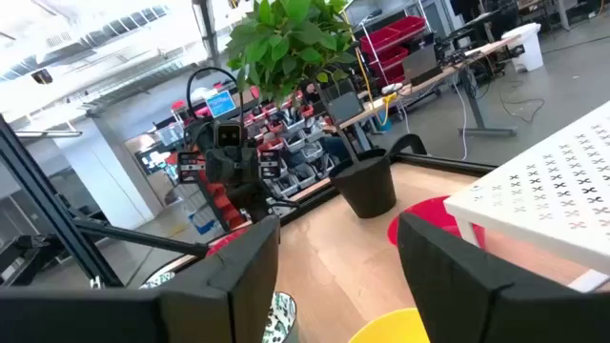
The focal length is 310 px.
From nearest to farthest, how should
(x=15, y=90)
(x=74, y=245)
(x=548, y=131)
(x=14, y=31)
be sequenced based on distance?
(x=74, y=245), (x=548, y=131), (x=14, y=31), (x=15, y=90)

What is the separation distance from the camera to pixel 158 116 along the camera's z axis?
4665 mm

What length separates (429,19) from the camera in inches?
178.69

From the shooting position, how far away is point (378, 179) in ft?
1.754

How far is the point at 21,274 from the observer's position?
25.87 inches

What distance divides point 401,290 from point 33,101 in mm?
4966

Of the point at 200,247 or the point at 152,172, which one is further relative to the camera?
the point at 152,172

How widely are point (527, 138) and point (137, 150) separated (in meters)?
4.815

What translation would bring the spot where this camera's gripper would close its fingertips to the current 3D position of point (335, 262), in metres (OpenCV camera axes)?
(0.035, 0.122, 0.377)

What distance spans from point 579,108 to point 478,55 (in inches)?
36.50

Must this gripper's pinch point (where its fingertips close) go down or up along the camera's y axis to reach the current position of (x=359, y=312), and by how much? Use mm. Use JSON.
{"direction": "down", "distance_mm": 146}

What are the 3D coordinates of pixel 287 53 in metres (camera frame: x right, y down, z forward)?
(-0.028, -0.177, 0.456)

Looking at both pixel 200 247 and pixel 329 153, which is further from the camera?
pixel 329 153

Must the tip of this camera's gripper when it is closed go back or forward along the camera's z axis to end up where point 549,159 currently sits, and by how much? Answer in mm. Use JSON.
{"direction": "forward", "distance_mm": 107}

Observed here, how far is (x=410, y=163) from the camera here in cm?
72.7

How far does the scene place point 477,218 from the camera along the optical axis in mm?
202

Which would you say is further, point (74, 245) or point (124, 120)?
point (124, 120)

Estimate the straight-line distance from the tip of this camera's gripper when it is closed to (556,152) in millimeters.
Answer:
205

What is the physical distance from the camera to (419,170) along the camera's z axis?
0.669 m

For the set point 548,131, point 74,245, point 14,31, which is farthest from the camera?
point 14,31

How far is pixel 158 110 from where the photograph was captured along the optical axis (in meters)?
4.662

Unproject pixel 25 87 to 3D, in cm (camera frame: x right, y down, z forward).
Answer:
(-338.0, -103.4, 368.0)

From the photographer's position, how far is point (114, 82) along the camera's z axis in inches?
170.73

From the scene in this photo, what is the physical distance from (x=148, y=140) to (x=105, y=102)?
0.791m

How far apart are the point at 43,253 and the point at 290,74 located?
2.245ft

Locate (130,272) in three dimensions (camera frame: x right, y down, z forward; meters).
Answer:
(-1.904, 1.080, 3.312)

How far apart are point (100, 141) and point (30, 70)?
1.317 metres
